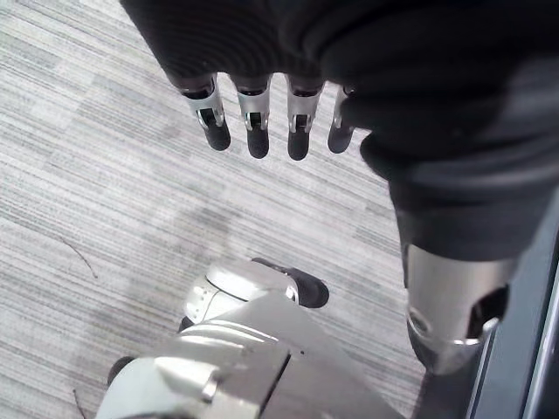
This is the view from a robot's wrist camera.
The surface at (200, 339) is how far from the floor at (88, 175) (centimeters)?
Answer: about 51.7 centimetres
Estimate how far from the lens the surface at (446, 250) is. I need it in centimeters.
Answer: about 6.9 centimetres
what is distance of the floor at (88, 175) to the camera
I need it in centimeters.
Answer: about 51.8 centimetres
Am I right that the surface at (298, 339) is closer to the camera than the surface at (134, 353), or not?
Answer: yep
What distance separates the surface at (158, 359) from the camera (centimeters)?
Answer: about 14.0 centimetres
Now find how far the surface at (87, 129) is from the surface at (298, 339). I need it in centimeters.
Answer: about 59.1 centimetres
